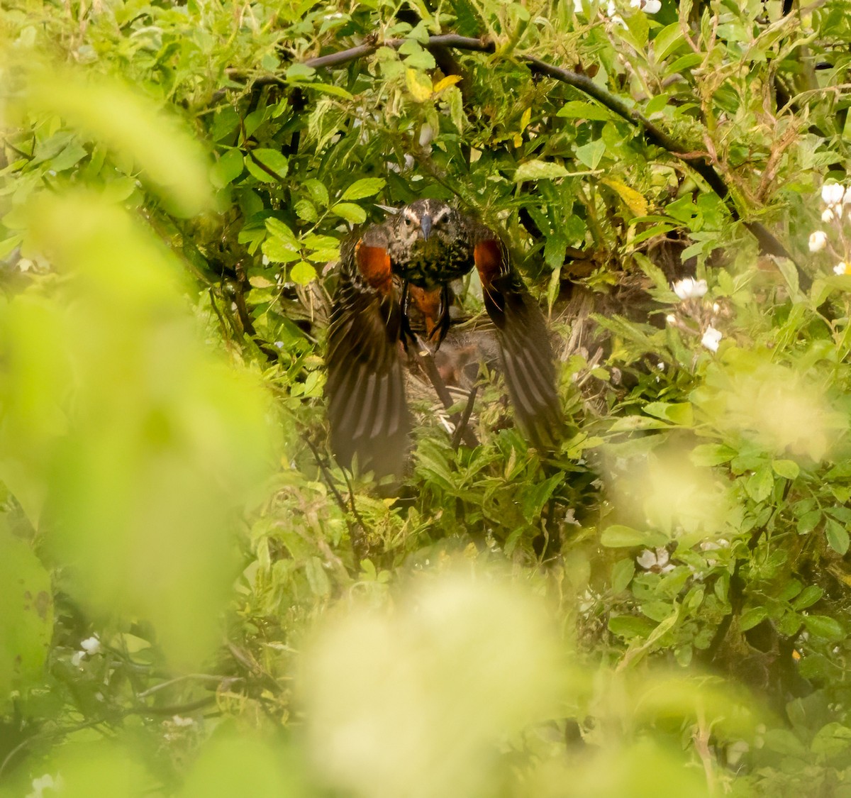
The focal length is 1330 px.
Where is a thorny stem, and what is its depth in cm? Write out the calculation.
Location: (579, 84)
Edges: (234, 71), (808, 280)
Apparent span = √((808 − 234)² + (280 − 71)²) = 611 px
Actual span ≈ 27.3 cm
Distance from the camera = focal length × actual span ÷ apparent span = 1330 × 27.3 ÷ 611 = 59.4 cm
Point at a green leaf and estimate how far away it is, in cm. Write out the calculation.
Location: (129, 133)
Edges: (34, 71), (211, 192)
Apparent span = √((211 − 34)² + (192 − 71)²) = 214 px
Actual span ≈ 5.9 cm
Distance from the camera = focal length × actual span ÷ apparent span = 1330 × 5.9 ÷ 214 = 36.7 cm
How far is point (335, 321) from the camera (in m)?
0.678
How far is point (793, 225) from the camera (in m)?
0.616
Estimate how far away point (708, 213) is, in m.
0.595
